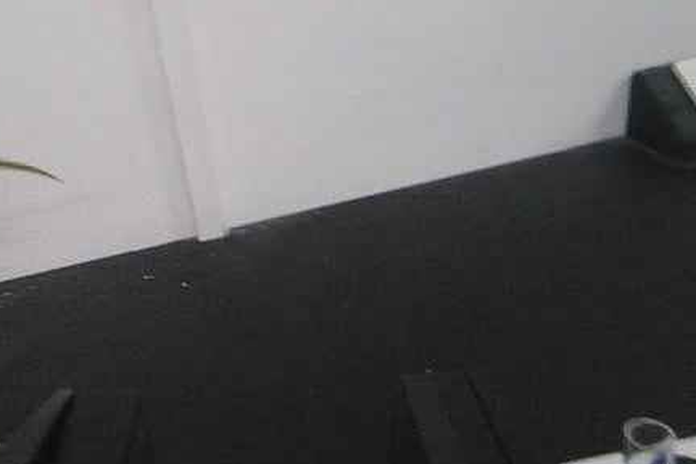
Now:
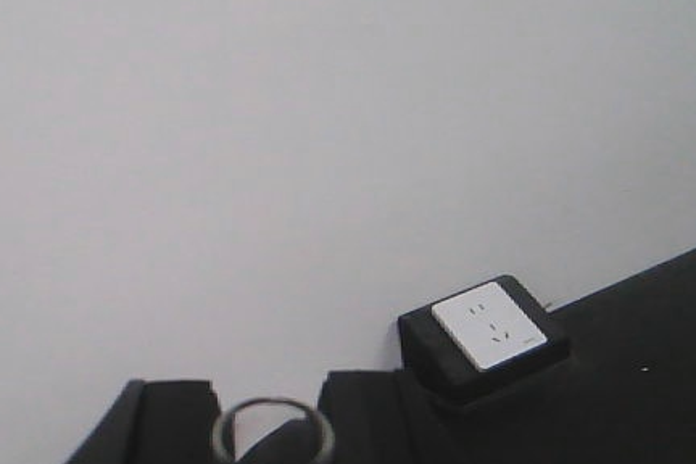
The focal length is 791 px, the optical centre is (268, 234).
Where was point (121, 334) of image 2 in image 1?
[351, 43]
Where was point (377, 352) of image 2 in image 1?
[602, 106]
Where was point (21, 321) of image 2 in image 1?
[263, 14]
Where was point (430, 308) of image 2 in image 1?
[673, 65]
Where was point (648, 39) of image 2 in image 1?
out of view
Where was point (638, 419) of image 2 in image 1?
out of view
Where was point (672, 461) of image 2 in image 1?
out of view
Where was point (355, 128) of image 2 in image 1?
out of view
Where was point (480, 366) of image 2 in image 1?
out of view
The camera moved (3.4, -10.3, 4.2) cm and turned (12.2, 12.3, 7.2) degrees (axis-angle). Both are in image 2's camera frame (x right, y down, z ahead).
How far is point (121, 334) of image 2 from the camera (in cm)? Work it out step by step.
Same point in image 1: (351, 43)
Lens distortion: small
With the camera's turn undone = (351, 43) rotated by (-12.2, -12.3, -7.2) degrees = (167, 217)
Shift in y = 217 - 334 = -117 px
Pixels from centre = 217 - 234 = -17 px
Depth = (focal length · move down - pixels from centre · move ahead) / shift = (791 · (-10.3) - (-17) · 4.2) / (-117) = (-8147.3 - (-71.4)) / (-117) = -8075.9 / (-117) = 69.0 cm
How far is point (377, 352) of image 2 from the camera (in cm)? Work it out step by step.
Same point in image 1: (602, 106)
Lens distortion: small
With the camera's turn undone = (602, 106) rotated by (-12.2, -12.3, -7.2) degrees = (406, 251)
Shift in y = 251 - 352 = -101 px
Pixels from centre = 251 - 234 = 17 px
Depth = (focal length · move down - pixels from centre · move ahead) / shift = (791 · (-10.3) - 17 · 4.2) / (-101) = (-8147.3 - 71.4) / (-101) = -8218.7 / (-101) = 81.4 cm
